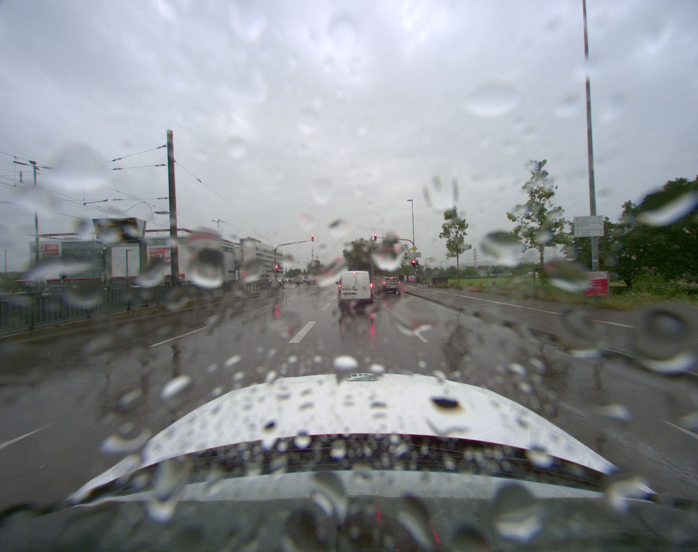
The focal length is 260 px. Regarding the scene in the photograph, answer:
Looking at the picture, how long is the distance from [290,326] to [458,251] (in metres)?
21.3

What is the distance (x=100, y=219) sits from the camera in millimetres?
10269

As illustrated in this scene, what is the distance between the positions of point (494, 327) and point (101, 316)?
12314mm

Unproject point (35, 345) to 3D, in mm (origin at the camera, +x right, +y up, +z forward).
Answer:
(-7581, -1658, 6225)

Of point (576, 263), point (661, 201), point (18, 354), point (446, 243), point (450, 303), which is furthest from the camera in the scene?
point (576, 263)

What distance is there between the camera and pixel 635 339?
5252mm

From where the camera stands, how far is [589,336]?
5.66 metres

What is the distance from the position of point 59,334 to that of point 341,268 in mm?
9254

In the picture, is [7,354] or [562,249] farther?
[562,249]

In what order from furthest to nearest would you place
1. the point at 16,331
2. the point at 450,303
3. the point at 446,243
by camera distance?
the point at 446,243 > the point at 450,303 > the point at 16,331

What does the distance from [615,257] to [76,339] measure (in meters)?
49.8

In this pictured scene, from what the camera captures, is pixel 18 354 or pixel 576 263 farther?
pixel 576 263

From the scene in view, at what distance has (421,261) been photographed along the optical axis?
3193 cm

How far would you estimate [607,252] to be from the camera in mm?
42244

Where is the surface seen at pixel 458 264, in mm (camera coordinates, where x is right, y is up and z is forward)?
(10197, 951, 25387)

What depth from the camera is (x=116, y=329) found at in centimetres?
794

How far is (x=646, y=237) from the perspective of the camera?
32.8 m

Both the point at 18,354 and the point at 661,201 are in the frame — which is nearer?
the point at 18,354

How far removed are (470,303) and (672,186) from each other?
34.9 meters

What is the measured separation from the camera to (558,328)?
6.47 meters

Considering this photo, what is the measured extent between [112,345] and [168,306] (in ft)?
8.97

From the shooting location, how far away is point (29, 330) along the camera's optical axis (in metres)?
6.75

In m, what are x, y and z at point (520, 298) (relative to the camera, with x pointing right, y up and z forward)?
(8.18, -1.17, 12.84)
